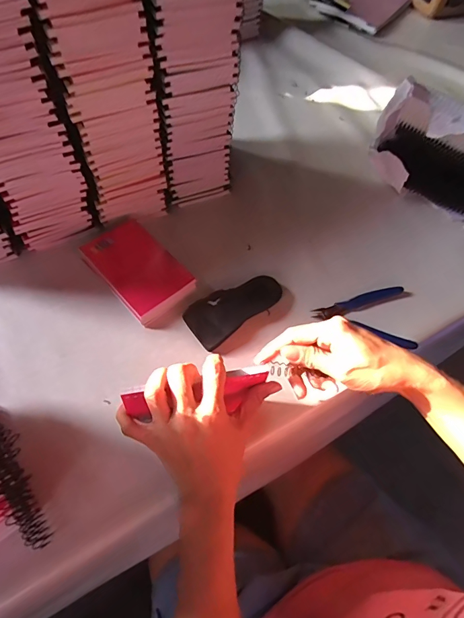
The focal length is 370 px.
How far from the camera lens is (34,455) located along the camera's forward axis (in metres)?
0.358

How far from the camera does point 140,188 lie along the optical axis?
480 millimetres

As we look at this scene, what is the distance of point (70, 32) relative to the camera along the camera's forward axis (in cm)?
32.3

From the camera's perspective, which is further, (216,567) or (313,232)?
(313,232)

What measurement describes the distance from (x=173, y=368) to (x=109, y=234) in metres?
0.241

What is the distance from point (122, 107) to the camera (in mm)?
393

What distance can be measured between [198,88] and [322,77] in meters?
0.405

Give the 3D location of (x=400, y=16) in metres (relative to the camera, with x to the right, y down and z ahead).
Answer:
(0.391, -0.679, 0.869)

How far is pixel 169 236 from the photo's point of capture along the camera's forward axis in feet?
1.658

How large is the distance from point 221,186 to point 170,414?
0.352m

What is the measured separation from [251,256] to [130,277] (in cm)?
16.1

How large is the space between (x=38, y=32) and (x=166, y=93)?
0.421 ft

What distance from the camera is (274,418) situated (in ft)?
1.293

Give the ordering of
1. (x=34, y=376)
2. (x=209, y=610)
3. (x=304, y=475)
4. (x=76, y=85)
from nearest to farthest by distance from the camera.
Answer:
(x=209, y=610) → (x=76, y=85) → (x=34, y=376) → (x=304, y=475)

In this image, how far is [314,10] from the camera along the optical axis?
33.02 inches

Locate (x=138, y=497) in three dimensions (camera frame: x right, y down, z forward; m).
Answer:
(-0.092, 0.187, 0.372)

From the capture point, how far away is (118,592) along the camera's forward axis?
1025 millimetres

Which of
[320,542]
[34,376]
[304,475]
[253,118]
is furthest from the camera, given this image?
[253,118]

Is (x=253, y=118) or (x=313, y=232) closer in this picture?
(x=313, y=232)

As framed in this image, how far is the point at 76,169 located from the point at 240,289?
231 mm

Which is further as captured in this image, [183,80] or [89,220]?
[89,220]

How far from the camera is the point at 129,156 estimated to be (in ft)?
1.459

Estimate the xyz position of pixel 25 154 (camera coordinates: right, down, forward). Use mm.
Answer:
(-212, -160, 386)
